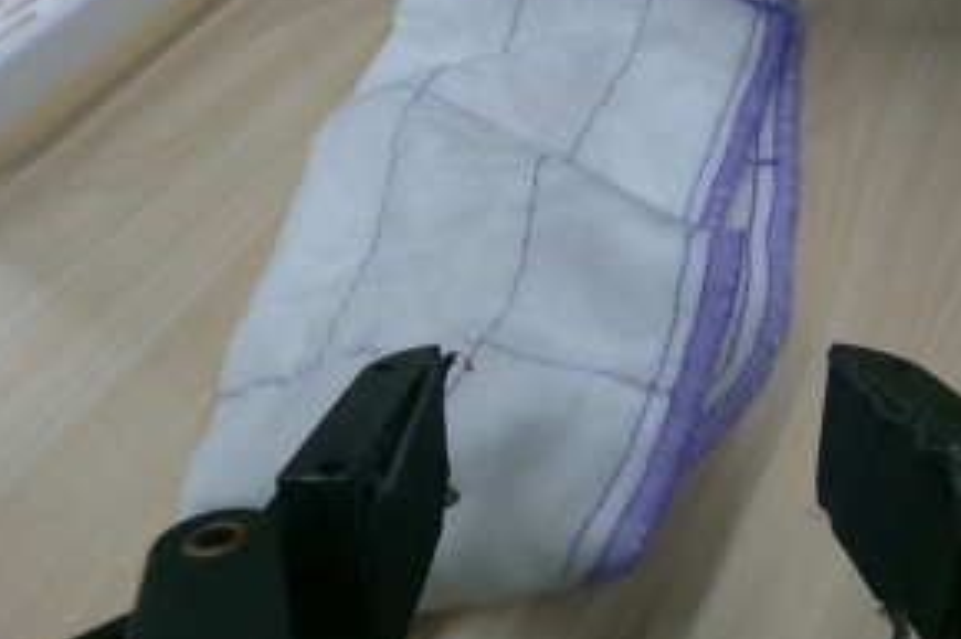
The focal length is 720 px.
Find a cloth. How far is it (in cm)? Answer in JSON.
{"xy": [538, 223], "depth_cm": 15.9}
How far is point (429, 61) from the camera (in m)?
0.234
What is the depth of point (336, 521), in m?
0.067
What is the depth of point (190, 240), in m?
0.203
